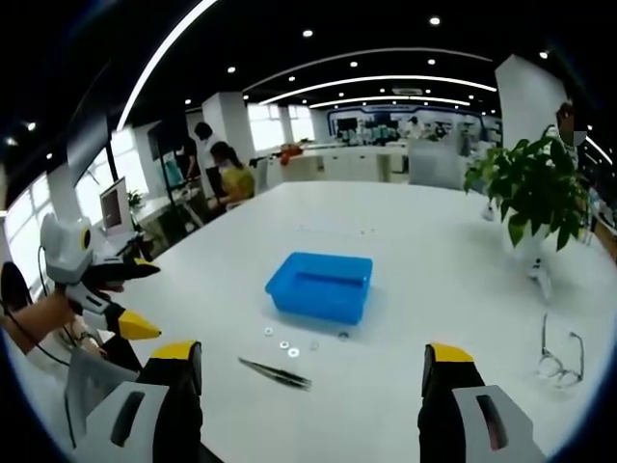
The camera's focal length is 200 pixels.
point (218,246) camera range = 62.0 cm
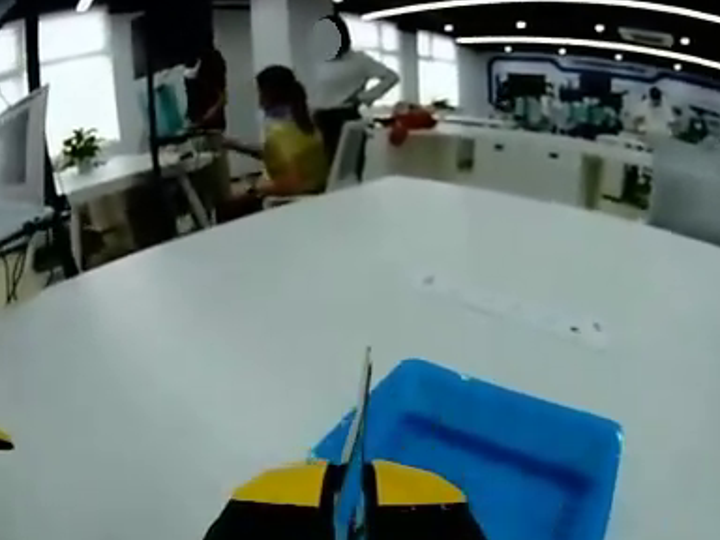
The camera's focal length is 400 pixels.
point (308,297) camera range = 48.5 cm
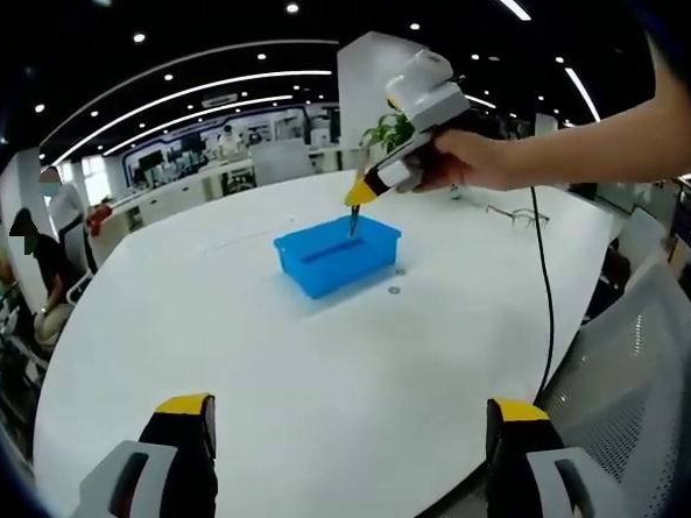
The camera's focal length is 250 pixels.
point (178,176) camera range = 412.3 cm
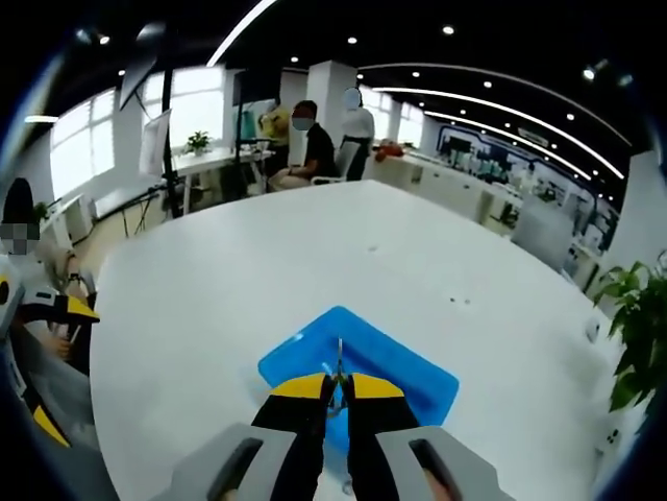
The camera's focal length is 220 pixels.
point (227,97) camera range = 288.0 cm
